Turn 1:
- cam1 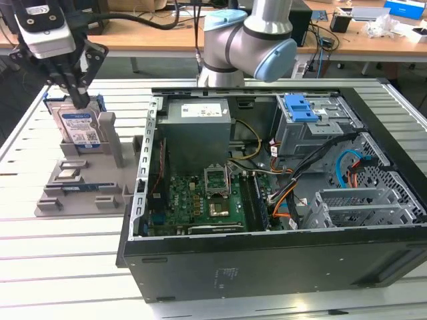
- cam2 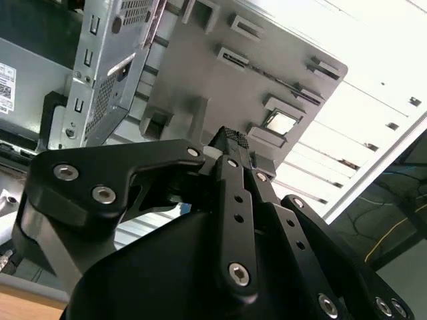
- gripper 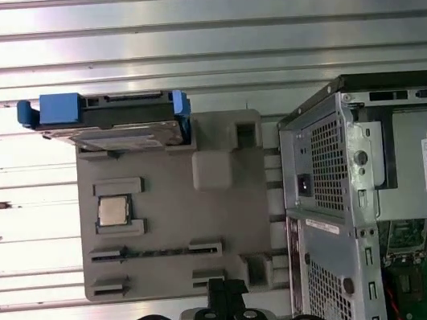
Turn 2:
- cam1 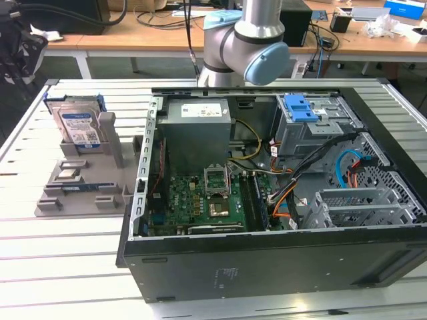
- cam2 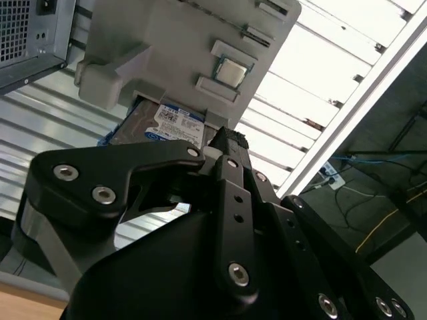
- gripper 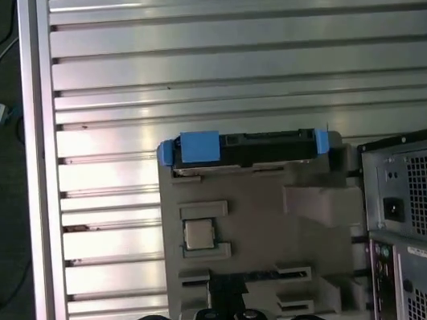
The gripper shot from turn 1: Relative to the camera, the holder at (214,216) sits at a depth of 367mm.
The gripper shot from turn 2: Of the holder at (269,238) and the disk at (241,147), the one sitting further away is the holder.
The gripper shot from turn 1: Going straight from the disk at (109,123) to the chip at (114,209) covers 158mm.
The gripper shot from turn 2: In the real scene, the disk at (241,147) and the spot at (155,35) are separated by 232mm, point to point.
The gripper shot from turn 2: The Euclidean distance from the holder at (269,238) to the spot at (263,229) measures 14mm.
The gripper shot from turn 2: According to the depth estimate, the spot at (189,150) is 216mm from the camera.
